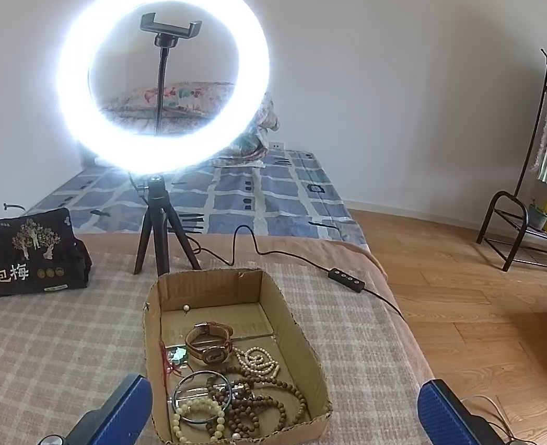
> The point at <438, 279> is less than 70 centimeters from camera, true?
No
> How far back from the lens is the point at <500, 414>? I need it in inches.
24.4 inches
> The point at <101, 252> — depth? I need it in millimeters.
582 millimeters
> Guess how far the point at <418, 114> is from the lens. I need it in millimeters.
1621 millimeters
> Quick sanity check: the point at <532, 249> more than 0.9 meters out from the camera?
Yes
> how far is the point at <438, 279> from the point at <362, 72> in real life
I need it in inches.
43.6 inches
